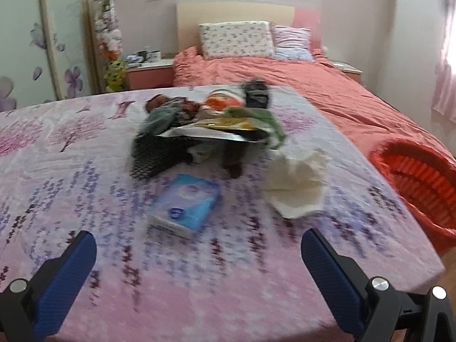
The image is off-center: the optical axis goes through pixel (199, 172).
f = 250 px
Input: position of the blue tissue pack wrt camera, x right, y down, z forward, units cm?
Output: [-1.5, 3.8, 24.2]
